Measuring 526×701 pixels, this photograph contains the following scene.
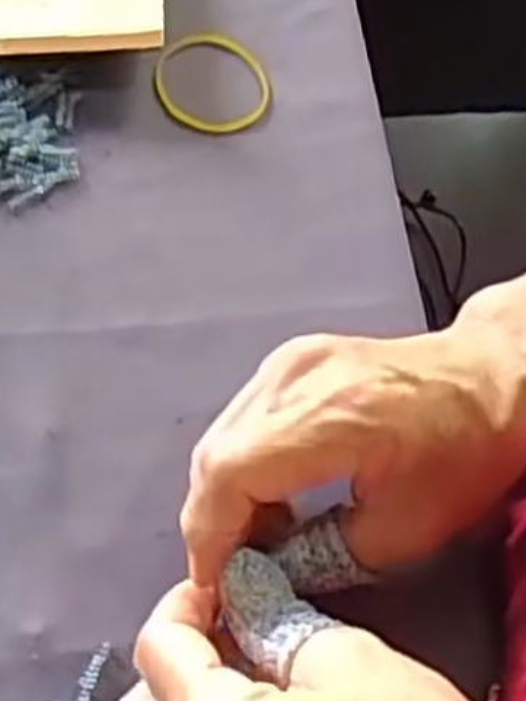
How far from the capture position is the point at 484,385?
12.22 inches

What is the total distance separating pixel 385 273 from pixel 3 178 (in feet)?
0.49

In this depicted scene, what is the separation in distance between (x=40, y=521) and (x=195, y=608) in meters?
0.07

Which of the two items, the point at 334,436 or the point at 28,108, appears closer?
the point at 334,436

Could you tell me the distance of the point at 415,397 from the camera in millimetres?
295

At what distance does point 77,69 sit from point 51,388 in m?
0.14

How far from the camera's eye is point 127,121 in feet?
1.39

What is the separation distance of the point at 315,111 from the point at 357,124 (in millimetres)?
18

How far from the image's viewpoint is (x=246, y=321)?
15.14 inches

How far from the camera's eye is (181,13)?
44.1cm

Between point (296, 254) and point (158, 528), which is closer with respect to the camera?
point (158, 528)

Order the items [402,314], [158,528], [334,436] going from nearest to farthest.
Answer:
1. [334,436]
2. [158,528]
3. [402,314]

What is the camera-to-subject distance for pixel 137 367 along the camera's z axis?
37.2cm

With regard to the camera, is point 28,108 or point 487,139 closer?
point 28,108

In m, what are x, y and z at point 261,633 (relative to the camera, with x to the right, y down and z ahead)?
(0.000, 0.079, 0.289)

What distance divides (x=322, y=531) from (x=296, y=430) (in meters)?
0.04

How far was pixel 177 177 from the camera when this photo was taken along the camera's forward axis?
16.24 inches

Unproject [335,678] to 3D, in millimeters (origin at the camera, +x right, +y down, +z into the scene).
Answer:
(18, 82, 260)

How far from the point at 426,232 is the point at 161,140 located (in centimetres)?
69.6

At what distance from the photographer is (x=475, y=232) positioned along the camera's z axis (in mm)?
1074

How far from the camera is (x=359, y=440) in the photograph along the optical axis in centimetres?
28.2

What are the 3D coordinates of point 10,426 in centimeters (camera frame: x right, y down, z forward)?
(-8.8, 2.6, 35.4)

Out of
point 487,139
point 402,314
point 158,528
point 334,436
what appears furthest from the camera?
point 487,139
